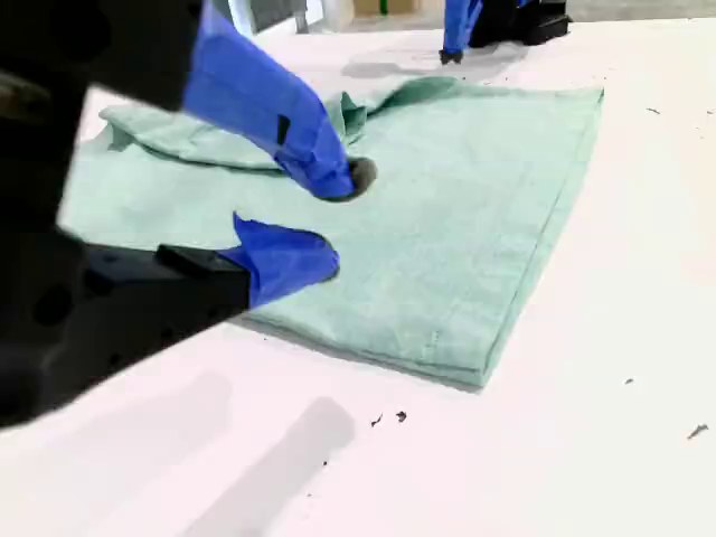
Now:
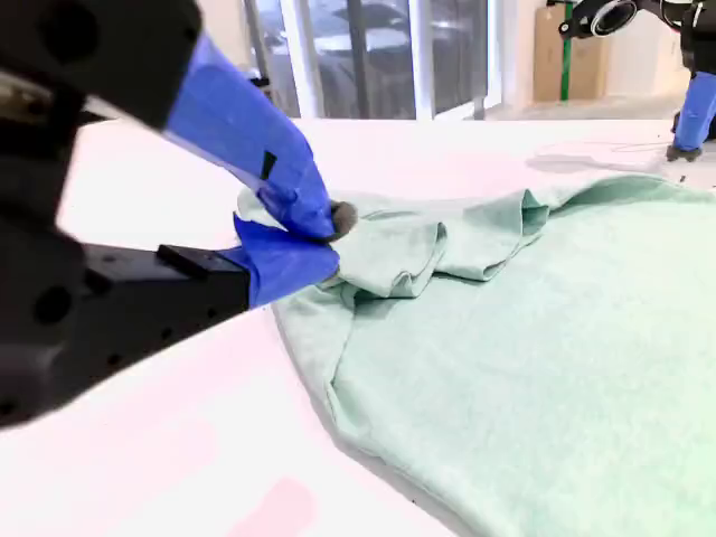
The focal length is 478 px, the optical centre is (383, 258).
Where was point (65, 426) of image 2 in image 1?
out of view
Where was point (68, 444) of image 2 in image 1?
out of view
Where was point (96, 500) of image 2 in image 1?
out of view
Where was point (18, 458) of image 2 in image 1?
out of view
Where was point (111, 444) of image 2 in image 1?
out of view
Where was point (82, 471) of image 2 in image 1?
out of view
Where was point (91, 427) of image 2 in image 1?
out of view
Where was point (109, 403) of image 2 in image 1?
out of view
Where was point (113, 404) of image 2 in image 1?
out of view
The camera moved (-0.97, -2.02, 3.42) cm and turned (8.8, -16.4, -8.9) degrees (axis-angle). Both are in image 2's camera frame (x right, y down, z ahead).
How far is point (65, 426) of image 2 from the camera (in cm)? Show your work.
In image 1: out of view, so can't triangulate
Estimated depth ≈ 16.8 cm
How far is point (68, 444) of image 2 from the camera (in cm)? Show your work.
In image 1: out of view, so can't triangulate
Estimated depth ≈ 15.9 cm
